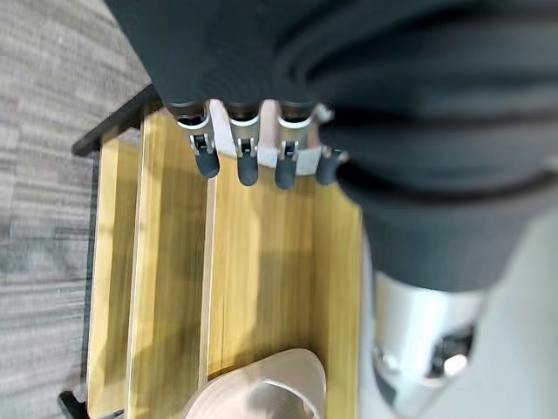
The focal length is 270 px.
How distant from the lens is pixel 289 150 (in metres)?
0.149

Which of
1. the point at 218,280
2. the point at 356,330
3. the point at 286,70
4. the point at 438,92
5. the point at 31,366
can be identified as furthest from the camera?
the point at 31,366

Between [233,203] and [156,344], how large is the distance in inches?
10.27

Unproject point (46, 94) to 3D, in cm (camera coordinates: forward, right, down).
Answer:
(51.1, -45.4, -25.1)

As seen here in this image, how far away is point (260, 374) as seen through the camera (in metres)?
0.294

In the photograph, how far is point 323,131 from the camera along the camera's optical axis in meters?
0.066

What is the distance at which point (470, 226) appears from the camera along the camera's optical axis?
4.7 cm

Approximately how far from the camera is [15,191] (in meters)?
0.480

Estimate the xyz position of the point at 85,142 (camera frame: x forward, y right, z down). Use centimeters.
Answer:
(49.8, -36.7, -15.4)

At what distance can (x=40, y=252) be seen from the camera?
1.670 ft

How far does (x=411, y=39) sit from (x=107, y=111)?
718 millimetres

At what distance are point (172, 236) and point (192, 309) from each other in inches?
5.00

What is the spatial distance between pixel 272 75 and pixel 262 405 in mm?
340

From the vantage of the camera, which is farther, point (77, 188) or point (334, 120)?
point (77, 188)

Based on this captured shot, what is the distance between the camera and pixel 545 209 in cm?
5.3

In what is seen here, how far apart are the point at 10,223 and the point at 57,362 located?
0.927ft

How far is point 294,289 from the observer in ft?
1.329

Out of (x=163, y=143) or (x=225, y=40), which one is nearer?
(x=225, y=40)

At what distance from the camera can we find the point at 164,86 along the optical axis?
85mm

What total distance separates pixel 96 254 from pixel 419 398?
585 mm

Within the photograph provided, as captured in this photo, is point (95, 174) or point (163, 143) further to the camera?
point (95, 174)

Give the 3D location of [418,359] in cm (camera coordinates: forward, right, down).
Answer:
(6.1, 3.0, 3.0)

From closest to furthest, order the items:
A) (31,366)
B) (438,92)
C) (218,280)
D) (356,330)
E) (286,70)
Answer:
(438,92), (286,70), (218,280), (356,330), (31,366)
